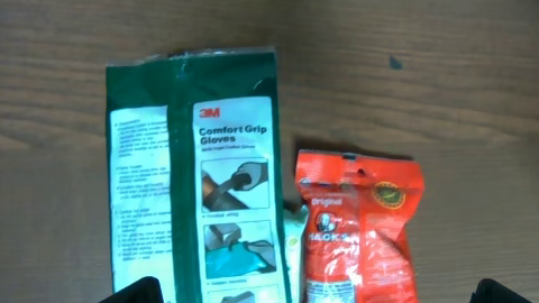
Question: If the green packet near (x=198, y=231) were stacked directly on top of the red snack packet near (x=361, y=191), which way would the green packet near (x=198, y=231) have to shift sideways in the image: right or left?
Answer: right

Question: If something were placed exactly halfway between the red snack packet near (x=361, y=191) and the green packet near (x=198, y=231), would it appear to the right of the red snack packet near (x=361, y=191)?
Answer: no

